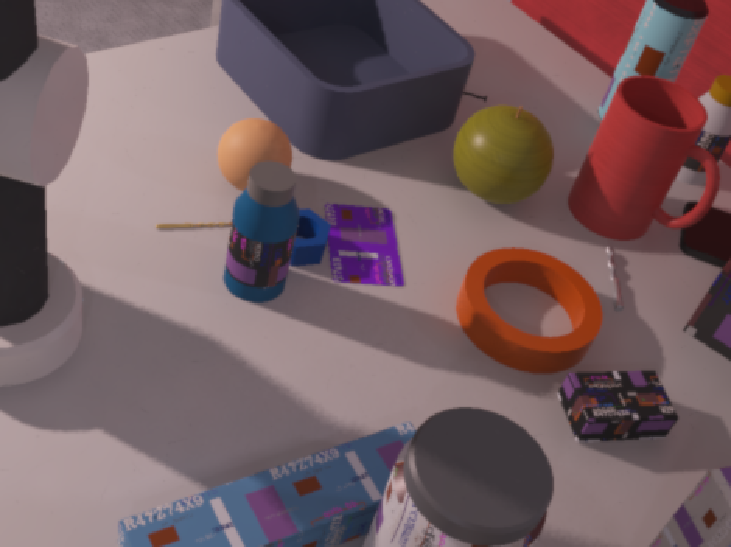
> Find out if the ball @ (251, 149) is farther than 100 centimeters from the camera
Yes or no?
No.
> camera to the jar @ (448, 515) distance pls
43.7 centimeters.
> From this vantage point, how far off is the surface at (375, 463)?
56.7 centimeters.
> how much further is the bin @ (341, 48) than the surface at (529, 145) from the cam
16.5 centimeters.
